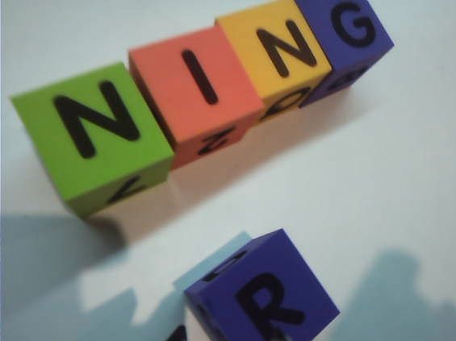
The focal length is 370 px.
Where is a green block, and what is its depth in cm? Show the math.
Pixel: (102, 147)
Edge pixels: (42, 161), (148, 109)
Span in the image = √((148 - 42)² + (161 - 109)²) = 118 px
True span ≈ 5.0 cm
Depth = focal length × true span / span in the image = 370 × 5.0 / 118 = 15.7 cm
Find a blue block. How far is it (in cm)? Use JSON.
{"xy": [264, 288], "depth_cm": 17.0}
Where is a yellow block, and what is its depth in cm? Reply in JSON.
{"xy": [273, 40], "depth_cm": 20.3}
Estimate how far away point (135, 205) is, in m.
0.208
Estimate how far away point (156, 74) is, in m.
0.176
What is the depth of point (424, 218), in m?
0.273
